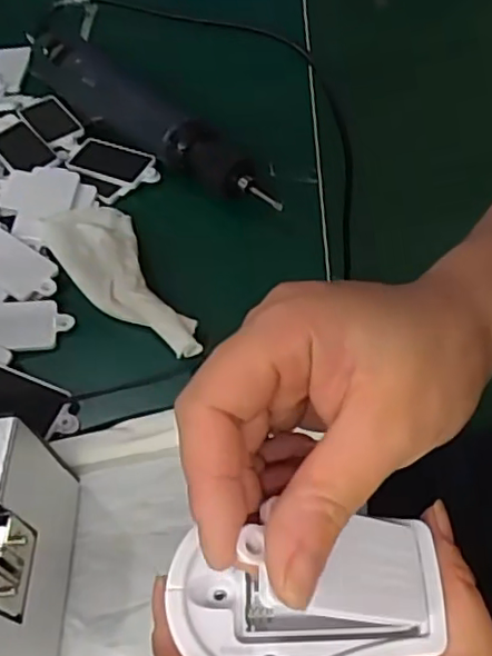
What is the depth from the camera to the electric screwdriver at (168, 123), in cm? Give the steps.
Opposite edges: (30, 42), (279, 211)
True span parallel to the image plane ≈ 21.8 cm
Span in pixels = √((279 − 30)² + (211 − 42)²) = 301 px
Focal length ≈ 660 px
Depth = focal length × true span / span in pixels = 660 × 21.8 / 301 = 47.8 cm
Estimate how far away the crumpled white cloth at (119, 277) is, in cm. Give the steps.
Opposite edges: (74, 209), (186, 358)
True span parallel to the image plane ≈ 11.5 cm
Span in pixels = √((186 − 74)² + (358 − 209)²) = 186 px
Depth = focal length × true span / span in pixels = 660 × 11.5 / 186 = 40.8 cm
